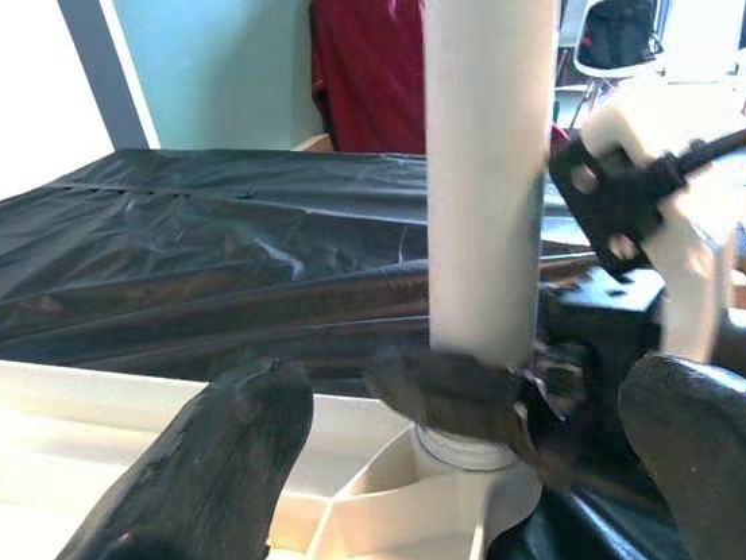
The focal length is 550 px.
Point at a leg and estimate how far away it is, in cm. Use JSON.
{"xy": [486, 176], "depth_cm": 13.9}
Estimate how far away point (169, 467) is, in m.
0.062
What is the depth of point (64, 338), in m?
0.314
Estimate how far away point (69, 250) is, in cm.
43.0
